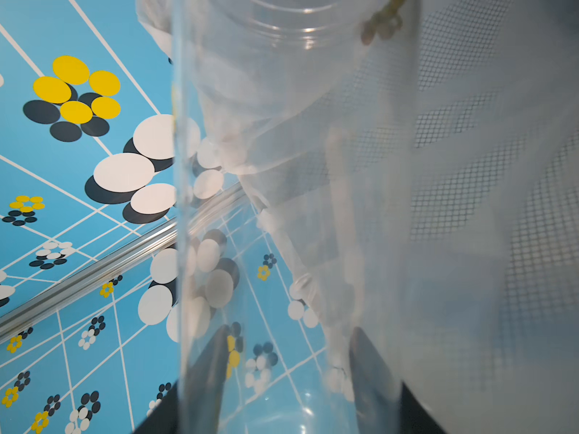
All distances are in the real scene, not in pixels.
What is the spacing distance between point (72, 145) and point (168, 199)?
0.214m

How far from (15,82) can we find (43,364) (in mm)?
533

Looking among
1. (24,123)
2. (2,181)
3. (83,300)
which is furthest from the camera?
(83,300)

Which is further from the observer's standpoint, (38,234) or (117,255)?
(117,255)

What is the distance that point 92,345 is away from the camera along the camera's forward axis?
0.508m

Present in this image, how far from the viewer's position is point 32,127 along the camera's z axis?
11.99 inches

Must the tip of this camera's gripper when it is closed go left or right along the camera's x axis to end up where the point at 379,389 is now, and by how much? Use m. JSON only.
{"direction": "right", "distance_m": 0.027}

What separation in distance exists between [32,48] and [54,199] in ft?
0.773

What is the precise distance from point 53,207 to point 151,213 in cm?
16.7

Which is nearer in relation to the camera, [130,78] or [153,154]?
[130,78]

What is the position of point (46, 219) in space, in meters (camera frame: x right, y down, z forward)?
(-0.429, 0.004, 0.419)

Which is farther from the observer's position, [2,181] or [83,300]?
[83,300]

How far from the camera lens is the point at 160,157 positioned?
448mm

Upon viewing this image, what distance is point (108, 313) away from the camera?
0.529 m

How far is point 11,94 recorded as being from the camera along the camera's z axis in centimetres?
27.0

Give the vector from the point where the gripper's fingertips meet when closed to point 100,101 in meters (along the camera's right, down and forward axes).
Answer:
(-0.263, -0.197, 0.228)

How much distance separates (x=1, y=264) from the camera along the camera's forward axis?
43.7 centimetres

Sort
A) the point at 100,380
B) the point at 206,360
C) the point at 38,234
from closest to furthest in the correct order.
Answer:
the point at 206,360
the point at 38,234
the point at 100,380

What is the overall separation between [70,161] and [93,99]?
11.0 cm

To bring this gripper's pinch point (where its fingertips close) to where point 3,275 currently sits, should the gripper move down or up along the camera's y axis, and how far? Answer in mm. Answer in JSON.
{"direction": "down", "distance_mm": 59}

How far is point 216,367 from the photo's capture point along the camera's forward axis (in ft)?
0.285

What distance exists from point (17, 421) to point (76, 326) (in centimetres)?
16.5

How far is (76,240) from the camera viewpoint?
0.490m

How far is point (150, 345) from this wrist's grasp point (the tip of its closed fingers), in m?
0.528

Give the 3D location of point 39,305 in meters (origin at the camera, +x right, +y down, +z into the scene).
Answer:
(-0.562, 0.186, 0.543)

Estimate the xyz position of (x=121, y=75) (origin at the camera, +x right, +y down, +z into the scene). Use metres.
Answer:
(-0.229, -0.180, 0.314)

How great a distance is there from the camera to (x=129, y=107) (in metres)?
0.352
